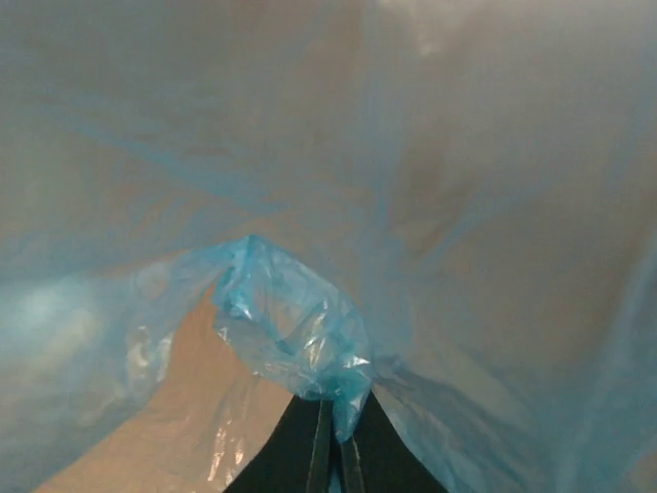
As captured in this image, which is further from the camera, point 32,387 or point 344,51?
point 344,51

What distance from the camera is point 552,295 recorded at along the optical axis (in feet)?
0.782

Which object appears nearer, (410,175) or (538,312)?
(538,312)

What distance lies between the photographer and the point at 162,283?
0.230m

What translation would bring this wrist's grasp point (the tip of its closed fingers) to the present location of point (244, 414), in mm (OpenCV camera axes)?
(-44, 52, 110)

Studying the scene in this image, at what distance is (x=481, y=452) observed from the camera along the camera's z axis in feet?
0.673

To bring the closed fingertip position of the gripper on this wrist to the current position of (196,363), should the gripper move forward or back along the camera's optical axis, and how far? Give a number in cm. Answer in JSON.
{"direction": "forward", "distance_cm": 12.1}

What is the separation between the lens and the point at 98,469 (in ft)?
0.649

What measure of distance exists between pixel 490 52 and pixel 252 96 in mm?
186

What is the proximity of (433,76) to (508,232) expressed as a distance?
13.1 cm

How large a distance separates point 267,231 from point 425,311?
10.7cm

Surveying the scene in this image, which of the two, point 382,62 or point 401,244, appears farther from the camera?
point 382,62

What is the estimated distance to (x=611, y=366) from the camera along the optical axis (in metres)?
0.217

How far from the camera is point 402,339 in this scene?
0.744 feet

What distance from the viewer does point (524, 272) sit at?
0.795ft

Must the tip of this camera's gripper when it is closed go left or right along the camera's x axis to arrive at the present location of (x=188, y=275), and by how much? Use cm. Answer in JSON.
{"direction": "left", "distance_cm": 8.1}

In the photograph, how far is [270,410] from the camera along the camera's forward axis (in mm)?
207

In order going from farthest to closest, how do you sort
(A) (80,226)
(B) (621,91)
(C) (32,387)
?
1. (B) (621,91)
2. (A) (80,226)
3. (C) (32,387)

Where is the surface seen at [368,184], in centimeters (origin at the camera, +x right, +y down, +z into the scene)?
(2.7, -4.1, 26.3)

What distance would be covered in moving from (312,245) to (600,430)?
0.185 meters

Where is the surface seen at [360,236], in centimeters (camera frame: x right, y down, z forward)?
(2.1, -0.6, 25.1)

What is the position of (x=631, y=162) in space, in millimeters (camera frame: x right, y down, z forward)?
(206, -56, 268)

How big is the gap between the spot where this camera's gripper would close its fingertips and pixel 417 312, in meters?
0.145

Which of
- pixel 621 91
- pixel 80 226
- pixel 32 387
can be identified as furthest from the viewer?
pixel 621 91

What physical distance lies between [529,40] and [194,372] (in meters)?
0.341

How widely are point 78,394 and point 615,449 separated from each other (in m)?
0.283

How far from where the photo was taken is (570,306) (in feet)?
0.774
